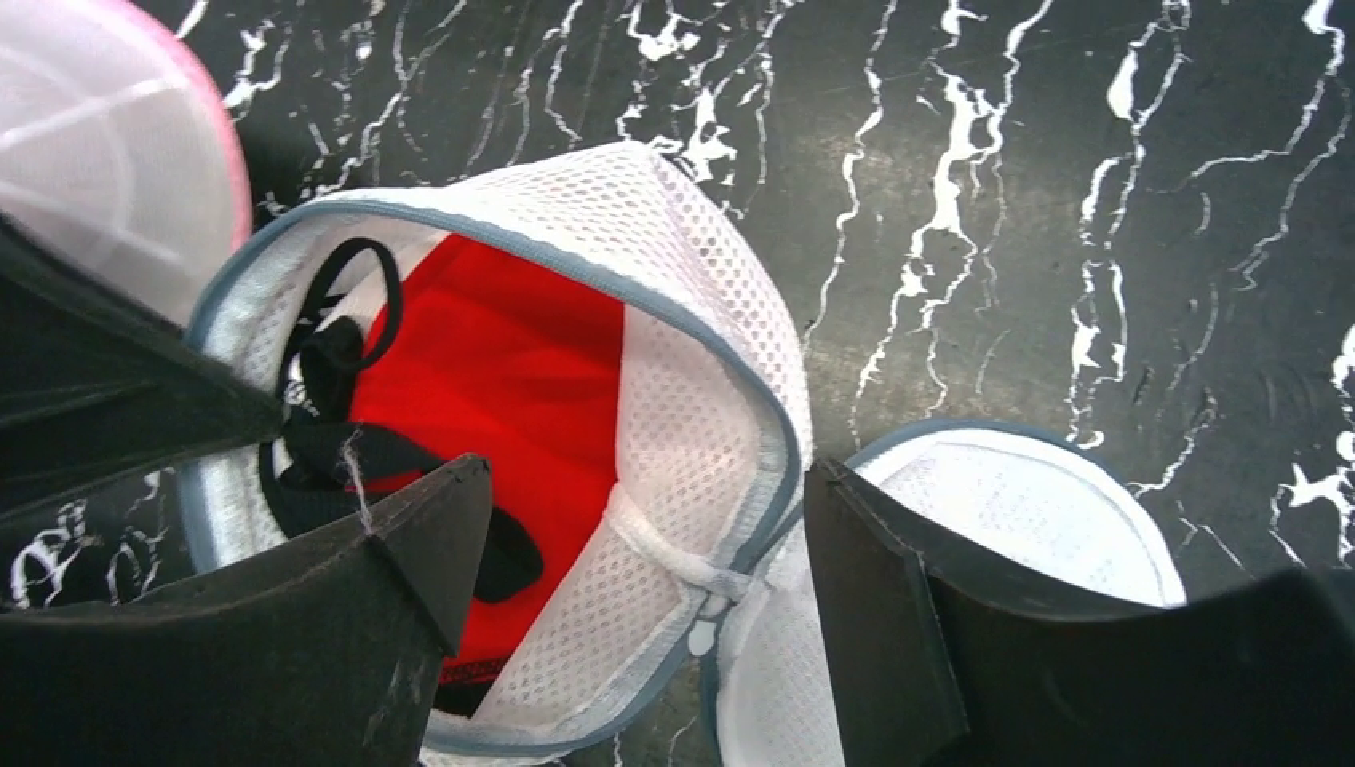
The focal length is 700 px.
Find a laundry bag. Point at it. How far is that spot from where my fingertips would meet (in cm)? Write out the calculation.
Where the fingertips would meet: at (642, 473), depth ≈ 14.9 cm
Laundry bag: at (524, 315), depth ≈ 20.5 cm
Forward = object depth - fingertip depth = 20.5 - 14.9 = 5.6 cm
Right of the fingertips ≈ -3.8 cm
Down from the fingertips ≈ -4.0 cm
Straight-line distance = √(forward² + right² + down²) = √(5.6² + (-3.8)² + (-4.0)²) = 7.9 cm
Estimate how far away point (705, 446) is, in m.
0.19
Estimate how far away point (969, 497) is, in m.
0.24
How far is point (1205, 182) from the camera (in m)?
0.25
